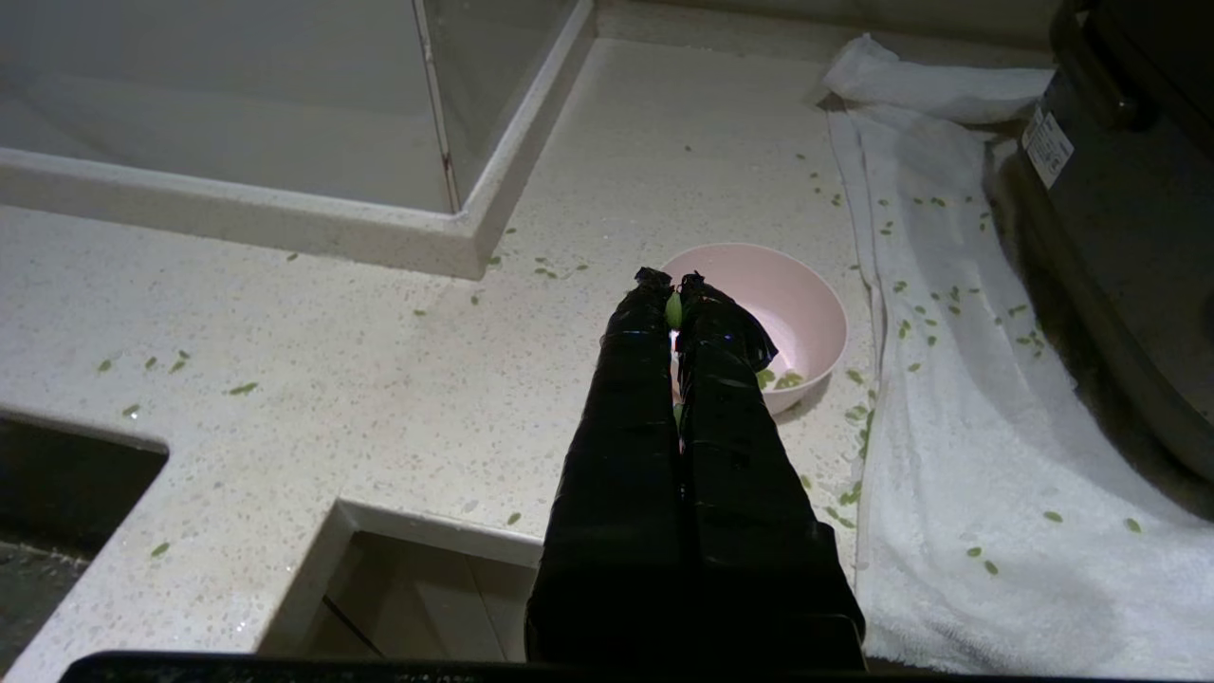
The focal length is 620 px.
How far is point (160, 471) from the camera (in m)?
0.354
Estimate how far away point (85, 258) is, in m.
0.422
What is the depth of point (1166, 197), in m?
0.321
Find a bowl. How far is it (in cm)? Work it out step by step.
Location: (802, 304)
Opposite edges: (721, 244), (825, 383)
Apparent size = sqrt((825 - 721)^2 + (383 - 244)^2) = 174 px
Actual size ≈ 10.8 cm
Depth = focal length * actual size / apparent size = 620 * 10.8 / 174 = 38.5 cm
